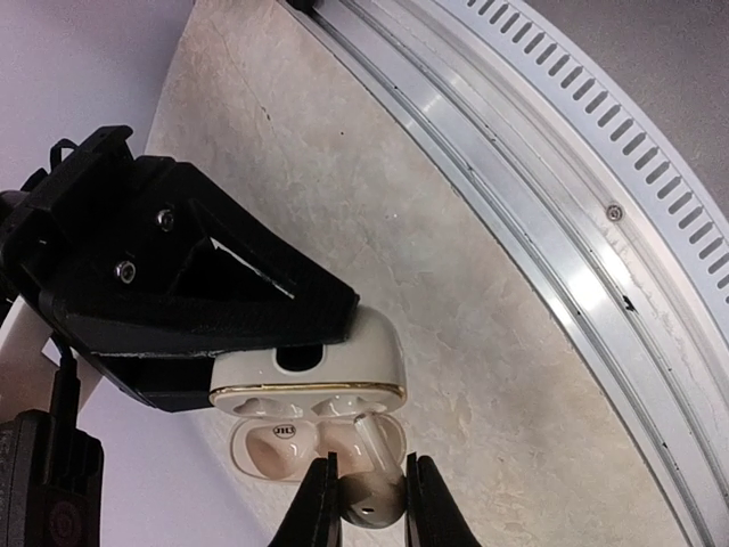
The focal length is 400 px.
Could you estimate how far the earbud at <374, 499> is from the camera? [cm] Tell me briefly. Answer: Somewhere near 8.6cm.
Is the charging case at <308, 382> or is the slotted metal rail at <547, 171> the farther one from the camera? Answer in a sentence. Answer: I think the slotted metal rail.
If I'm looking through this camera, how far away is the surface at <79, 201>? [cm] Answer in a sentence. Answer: It's about 9.8cm away.
